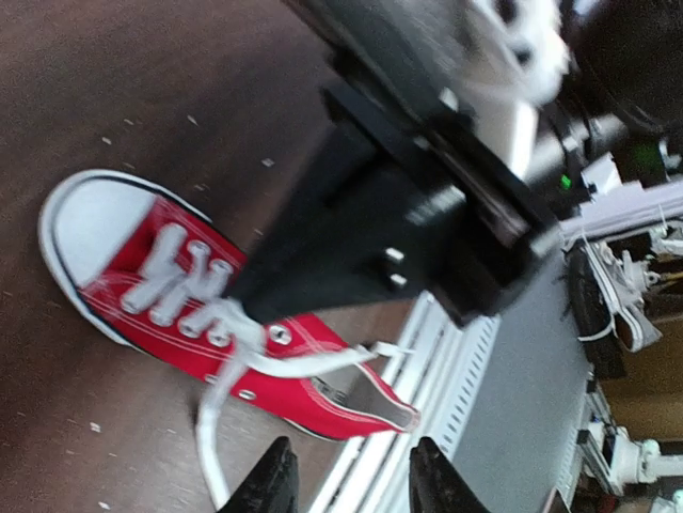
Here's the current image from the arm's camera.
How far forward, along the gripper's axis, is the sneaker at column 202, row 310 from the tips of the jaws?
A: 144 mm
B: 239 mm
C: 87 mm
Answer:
C
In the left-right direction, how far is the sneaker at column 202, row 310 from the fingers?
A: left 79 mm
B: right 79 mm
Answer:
A
